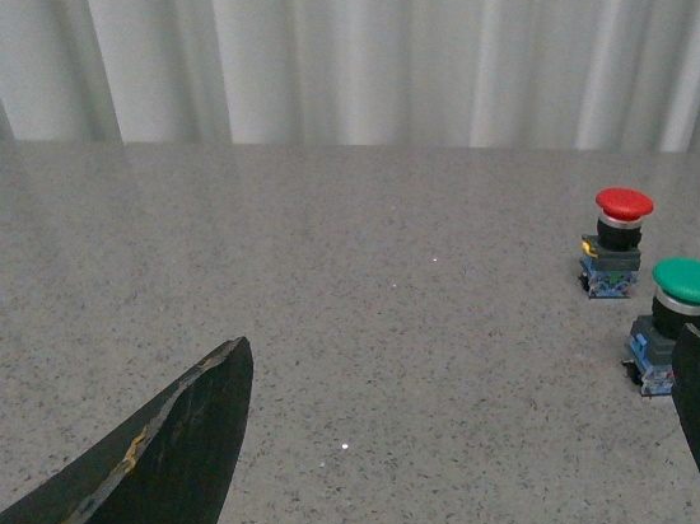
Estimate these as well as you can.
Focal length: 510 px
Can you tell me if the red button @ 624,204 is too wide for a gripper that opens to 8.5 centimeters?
No
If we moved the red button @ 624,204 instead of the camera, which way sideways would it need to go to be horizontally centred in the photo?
Left
